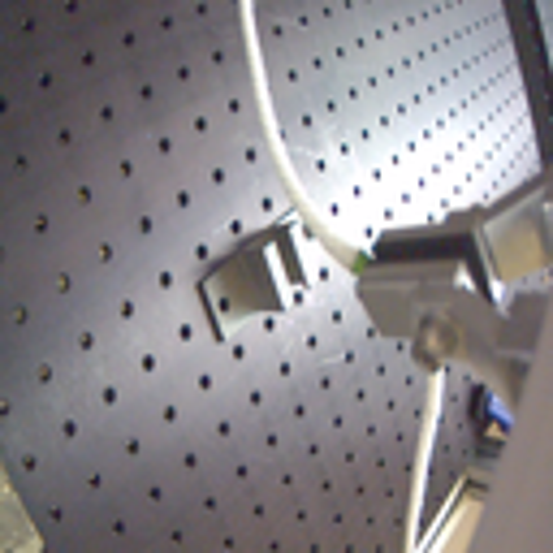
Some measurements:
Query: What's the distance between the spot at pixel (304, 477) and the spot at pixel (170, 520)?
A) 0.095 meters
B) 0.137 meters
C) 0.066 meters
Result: A)
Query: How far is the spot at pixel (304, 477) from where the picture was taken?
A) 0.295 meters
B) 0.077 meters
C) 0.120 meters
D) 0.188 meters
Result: A)
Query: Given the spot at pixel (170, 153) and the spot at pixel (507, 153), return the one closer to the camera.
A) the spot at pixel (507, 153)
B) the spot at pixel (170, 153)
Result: B)
